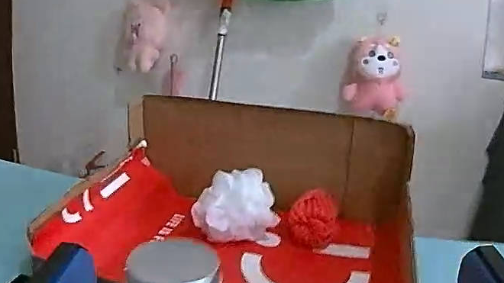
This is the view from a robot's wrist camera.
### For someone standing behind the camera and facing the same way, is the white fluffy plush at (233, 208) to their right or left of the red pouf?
left

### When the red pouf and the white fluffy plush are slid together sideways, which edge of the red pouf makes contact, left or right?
left

